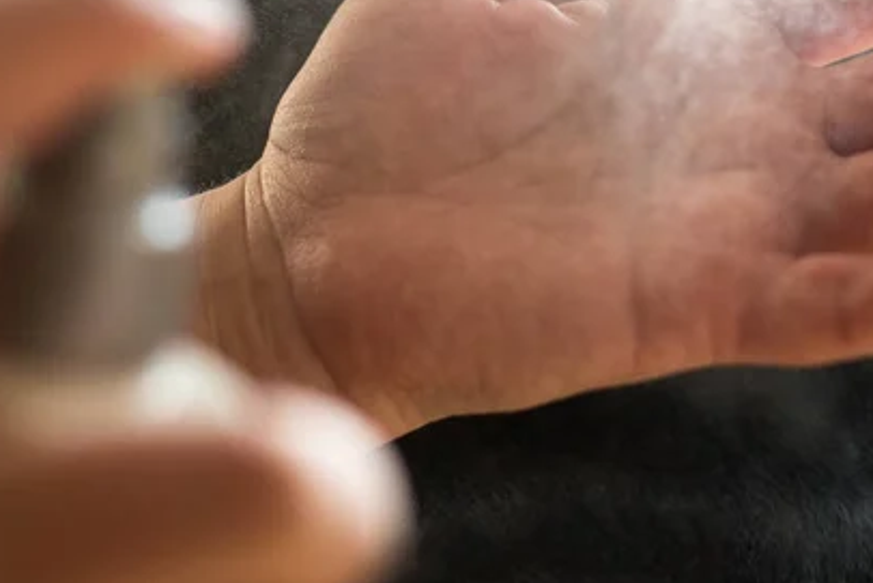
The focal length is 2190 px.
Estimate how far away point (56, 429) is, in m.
0.262
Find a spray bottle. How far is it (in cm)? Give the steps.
Position in the image: (97, 285)
Endpoints: (72, 431), (127, 95)
Apparent size = √((127 − 72)² + (431 − 95)²) = 340 px
Actual size ≈ 4.2 cm
Distance from the camera = focal length × actual size / apparent size = 2190 × 4.2 / 340 = 27.1 cm
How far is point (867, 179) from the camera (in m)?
0.372
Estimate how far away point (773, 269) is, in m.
0.373
